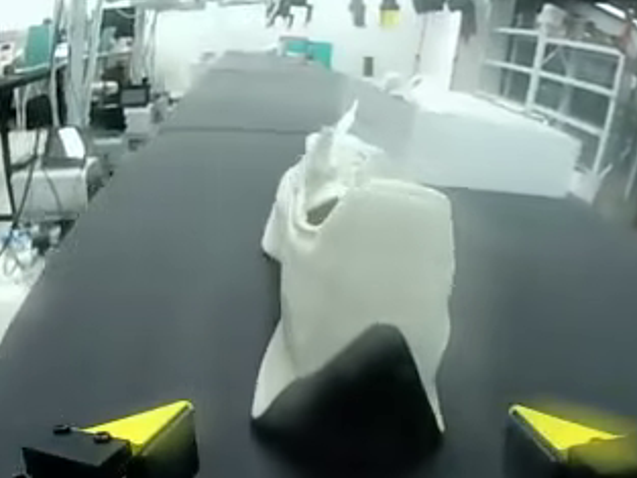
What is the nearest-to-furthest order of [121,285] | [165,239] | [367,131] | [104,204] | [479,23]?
[121,285] < [165,239] < [104,204] < [367,131] < [479,23]

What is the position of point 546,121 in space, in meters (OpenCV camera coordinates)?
(2.283, -1.230, 3.813)

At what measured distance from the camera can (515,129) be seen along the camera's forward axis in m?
0.529

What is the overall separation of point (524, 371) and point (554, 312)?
9.1 cm

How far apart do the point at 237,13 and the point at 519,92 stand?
3157mm

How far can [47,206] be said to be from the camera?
1781 millimetres

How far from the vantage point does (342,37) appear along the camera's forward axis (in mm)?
4659

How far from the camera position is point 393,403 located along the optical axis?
16.6 centimetres

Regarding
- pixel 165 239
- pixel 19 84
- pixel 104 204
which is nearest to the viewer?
pixel 165 239

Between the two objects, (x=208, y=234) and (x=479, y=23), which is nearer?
(x=208, y=234)

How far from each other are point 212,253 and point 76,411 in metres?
0.176

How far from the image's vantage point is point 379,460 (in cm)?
17.6

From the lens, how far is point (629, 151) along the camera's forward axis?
291.1cm

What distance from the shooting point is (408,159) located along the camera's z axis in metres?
0.528

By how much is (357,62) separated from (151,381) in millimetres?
5157

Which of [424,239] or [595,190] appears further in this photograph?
[595,190]

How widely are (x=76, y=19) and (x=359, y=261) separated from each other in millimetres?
2198

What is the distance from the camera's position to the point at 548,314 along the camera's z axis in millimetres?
298

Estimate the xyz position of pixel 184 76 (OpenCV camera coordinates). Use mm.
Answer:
(-1400, -1669, 4058)

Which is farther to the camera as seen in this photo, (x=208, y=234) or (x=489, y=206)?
(x=489, y=206)

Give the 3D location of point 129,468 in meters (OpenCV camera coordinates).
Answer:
(-0.041, 0.047, 0.074)

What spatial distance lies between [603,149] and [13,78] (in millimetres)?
4239

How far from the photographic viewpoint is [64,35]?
1.879 meters
